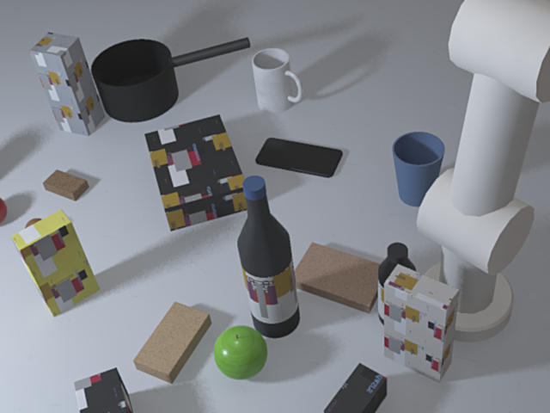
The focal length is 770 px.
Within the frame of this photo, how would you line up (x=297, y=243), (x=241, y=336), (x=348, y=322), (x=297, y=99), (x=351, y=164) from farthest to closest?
(x=297, y=99) → (x=351, y=164) → (x=297, y=243) → (x=348, y=322) → (x=241, y=336)

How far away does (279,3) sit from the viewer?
6.196 feet

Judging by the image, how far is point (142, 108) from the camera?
1.592 meters

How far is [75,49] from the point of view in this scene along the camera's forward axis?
1.496 meters

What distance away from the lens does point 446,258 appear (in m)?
1.105

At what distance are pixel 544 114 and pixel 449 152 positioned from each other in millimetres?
218

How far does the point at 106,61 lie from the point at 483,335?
98.5 cm

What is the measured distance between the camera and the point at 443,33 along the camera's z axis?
1.730 metres

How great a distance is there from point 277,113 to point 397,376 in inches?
25.93

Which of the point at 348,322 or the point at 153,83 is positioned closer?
the point at 348,322

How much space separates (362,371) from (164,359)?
11.80 inches

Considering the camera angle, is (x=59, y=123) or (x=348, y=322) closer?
(x=348, y=322)

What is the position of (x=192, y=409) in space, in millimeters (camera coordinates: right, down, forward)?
(-122, 298, 1131)

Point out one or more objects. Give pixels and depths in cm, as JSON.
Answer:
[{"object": "pot", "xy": [141, 68], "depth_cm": 171.4}, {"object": "box", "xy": [56, 261], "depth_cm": 121.3}, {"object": "phone", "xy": [299, 157], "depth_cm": 147.7}]

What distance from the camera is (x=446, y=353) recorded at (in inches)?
42.81

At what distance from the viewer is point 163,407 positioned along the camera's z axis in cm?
113.8

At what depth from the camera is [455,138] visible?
1.484m

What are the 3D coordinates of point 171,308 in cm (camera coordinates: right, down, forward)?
(-16.5, 16.3, 123.2)
